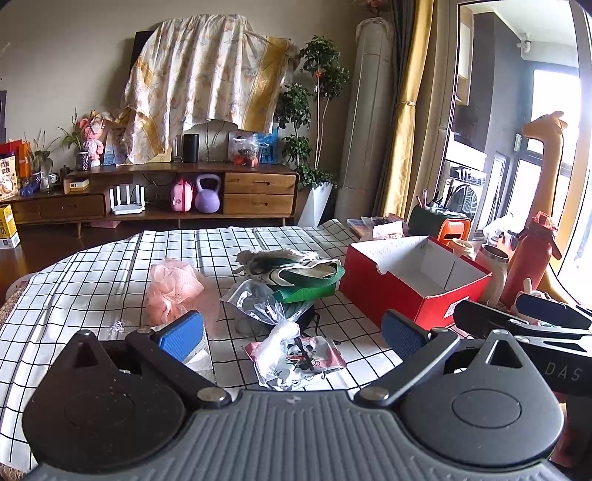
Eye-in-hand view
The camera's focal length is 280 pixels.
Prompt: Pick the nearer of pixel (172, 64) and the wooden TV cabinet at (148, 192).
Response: pixel (172, 64)

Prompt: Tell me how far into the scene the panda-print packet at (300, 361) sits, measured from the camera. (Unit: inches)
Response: 13.8

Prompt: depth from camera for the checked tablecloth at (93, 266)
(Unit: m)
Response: 0.496

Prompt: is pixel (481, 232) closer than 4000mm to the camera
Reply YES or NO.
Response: YES

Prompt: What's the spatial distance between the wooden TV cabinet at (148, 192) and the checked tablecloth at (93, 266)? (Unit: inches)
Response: 58.3

